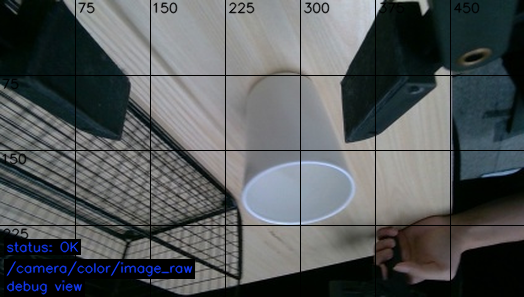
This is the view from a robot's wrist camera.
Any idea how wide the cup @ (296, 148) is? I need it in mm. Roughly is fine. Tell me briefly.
63 millimeters
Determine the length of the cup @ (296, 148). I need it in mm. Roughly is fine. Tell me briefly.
Somewhere around 114 millimeters.
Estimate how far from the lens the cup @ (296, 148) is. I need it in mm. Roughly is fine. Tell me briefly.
It's roughly 156 millimeters from the lens.
